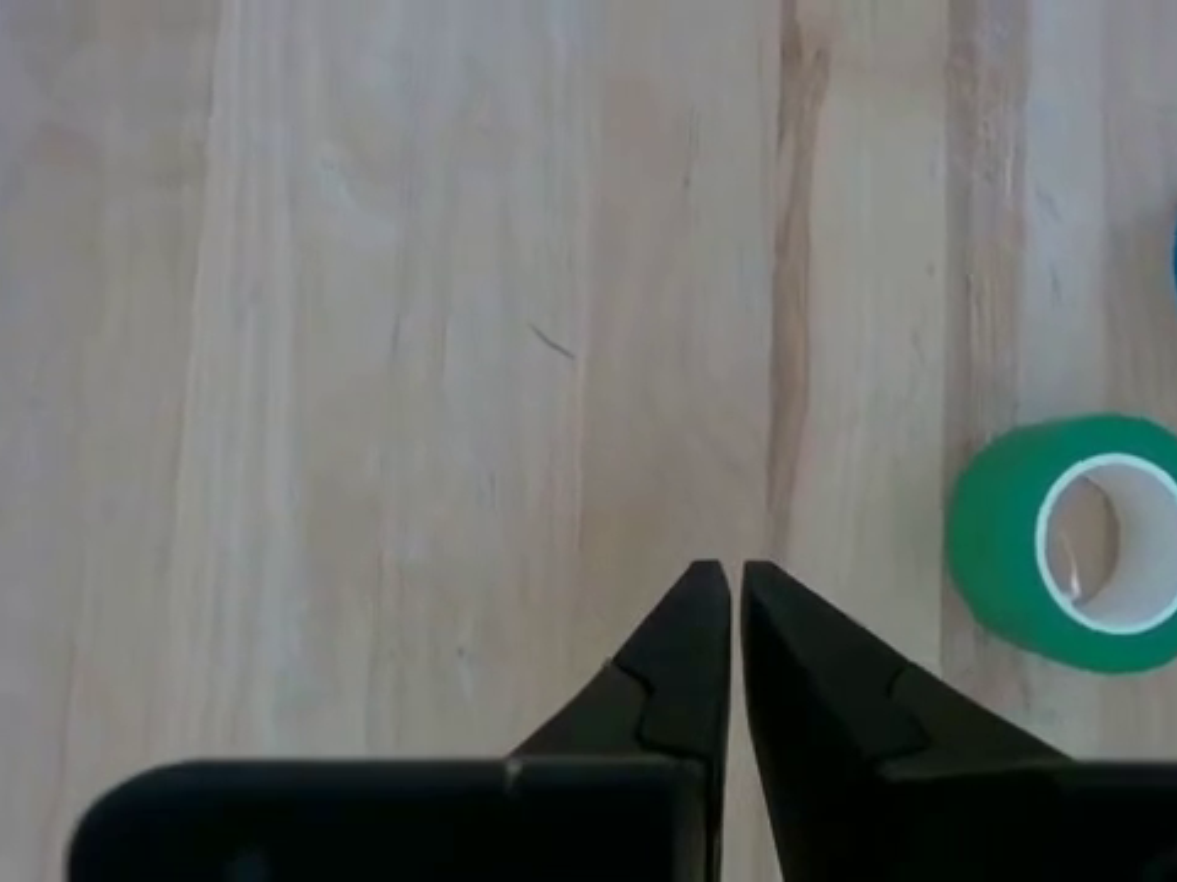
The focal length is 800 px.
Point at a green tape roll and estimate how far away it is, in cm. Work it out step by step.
Position in the image: (1116, 635)
Endpoints: (1089, 417), (1089, 667)
Span in the image = 667 - 417 = 250 px
Real span ≈ 5.9 cm
Distance from the camera = focal length · real span / span in the image = 800 · 5.9 / 250 = 18.9 cm
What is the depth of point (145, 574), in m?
0.18
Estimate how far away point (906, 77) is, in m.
0.21
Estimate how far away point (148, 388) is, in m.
0.18
